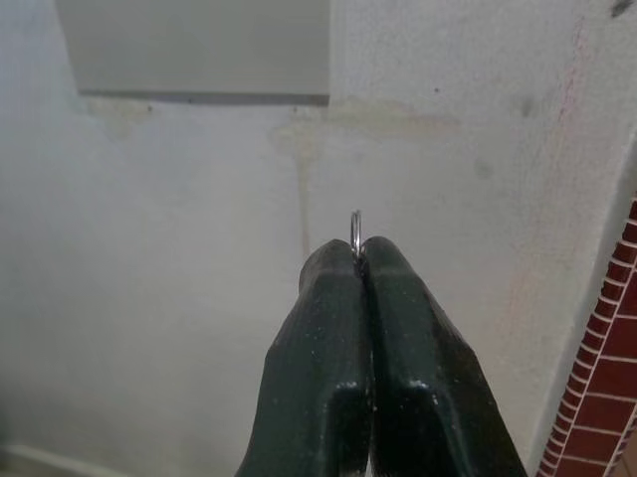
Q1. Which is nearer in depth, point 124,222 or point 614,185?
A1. point 614,185

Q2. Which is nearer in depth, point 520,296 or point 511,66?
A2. point 511,66

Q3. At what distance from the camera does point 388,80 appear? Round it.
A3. roughly 14 inches

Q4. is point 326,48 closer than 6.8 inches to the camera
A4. no

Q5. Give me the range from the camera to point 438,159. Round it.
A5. roughly 15 inches

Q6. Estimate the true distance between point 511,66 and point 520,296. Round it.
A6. roughly 9 inches

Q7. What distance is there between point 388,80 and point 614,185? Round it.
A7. roughly 8 inches

